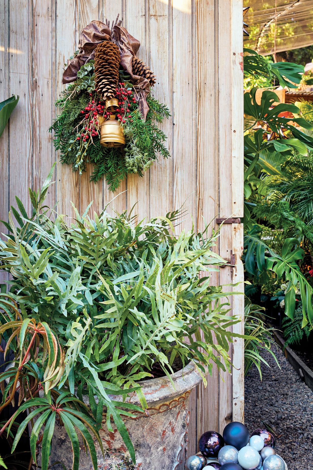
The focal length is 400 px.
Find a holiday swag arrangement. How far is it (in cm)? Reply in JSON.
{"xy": [108, 106], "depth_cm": 161.0}
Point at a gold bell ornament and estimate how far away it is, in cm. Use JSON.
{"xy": [111, 127], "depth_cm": 161.7}
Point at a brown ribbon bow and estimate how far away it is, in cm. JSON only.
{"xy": [125, 51], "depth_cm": 165.7}
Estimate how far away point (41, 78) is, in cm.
181.7
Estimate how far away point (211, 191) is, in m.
1.84
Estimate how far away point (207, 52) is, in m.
1.84
